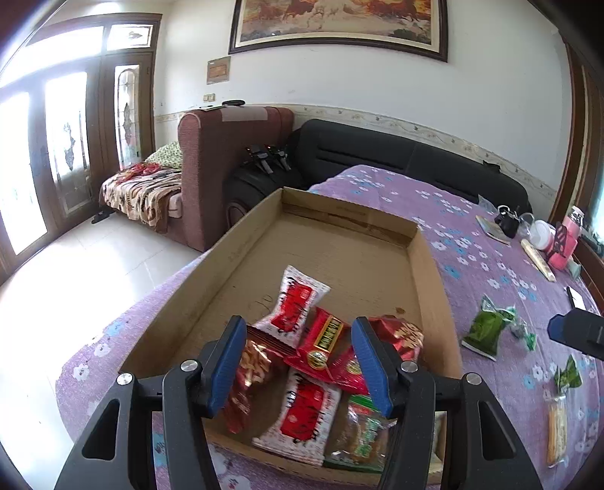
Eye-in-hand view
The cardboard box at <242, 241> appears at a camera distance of 9.3 inches.
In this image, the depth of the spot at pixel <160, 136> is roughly 93.0 inches.
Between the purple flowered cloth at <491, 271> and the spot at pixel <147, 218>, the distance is 74.3 inches.
